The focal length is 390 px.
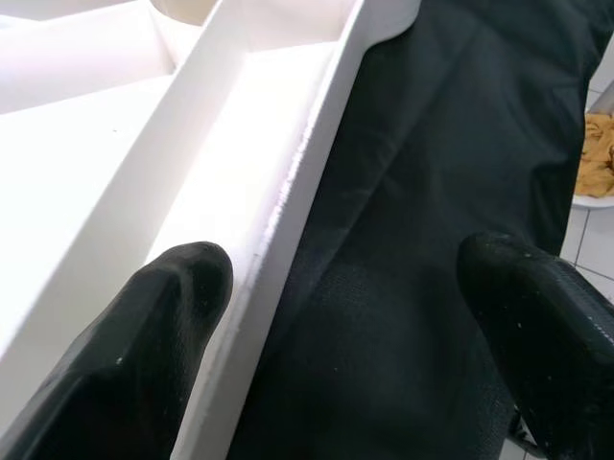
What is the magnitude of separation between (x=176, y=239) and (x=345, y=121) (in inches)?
3.40

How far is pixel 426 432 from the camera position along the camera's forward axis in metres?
0.11

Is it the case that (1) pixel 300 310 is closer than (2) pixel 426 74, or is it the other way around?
(1) pixel 300 310

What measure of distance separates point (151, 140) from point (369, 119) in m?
0.09

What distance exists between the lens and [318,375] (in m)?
0.12

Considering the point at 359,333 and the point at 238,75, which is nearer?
the point at 359,333

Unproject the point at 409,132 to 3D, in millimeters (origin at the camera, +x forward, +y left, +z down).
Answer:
(160, -41, -40)

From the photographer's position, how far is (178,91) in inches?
5.48

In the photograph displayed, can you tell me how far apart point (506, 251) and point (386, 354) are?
0.05 metres

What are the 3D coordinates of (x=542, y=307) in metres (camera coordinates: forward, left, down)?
(0.068, -0.041, 0.014)

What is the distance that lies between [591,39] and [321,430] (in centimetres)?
21.0

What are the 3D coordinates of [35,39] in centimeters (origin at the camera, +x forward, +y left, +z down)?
(18.0, 12.9, -8.9)

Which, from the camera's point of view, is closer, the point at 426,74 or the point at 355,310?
the point at 355,310

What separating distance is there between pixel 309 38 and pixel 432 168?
0.284 feet

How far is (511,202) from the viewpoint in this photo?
0.14 meters

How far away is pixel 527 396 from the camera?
0.07 m

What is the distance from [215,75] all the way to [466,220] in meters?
0.12

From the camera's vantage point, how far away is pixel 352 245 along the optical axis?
5.39 inches

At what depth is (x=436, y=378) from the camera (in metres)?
0.11

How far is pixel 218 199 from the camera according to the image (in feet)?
0.49

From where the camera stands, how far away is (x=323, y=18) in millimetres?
173
